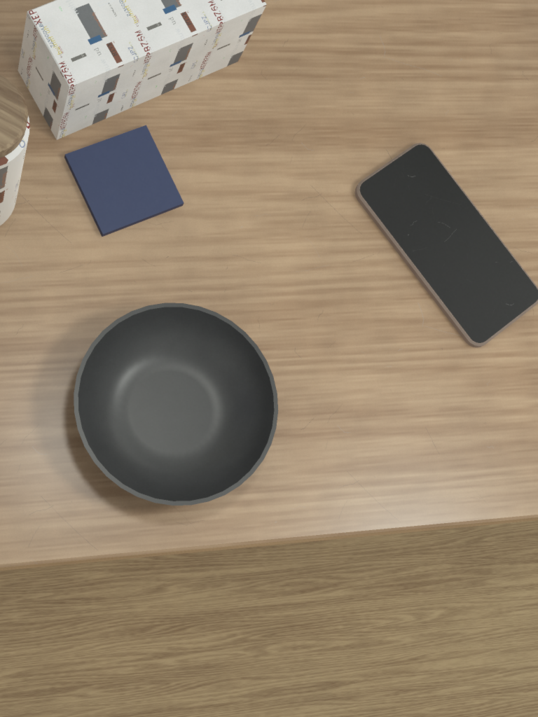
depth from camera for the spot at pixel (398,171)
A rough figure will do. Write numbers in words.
one hundred five centimetres
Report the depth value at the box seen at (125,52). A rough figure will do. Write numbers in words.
ninety-three centimetres
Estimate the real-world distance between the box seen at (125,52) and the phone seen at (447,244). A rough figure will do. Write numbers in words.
twenty-nine centimetres
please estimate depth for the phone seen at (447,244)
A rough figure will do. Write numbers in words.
one hundred five centimetres
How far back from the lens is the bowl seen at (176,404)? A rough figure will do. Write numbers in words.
ninety-seven centimetres
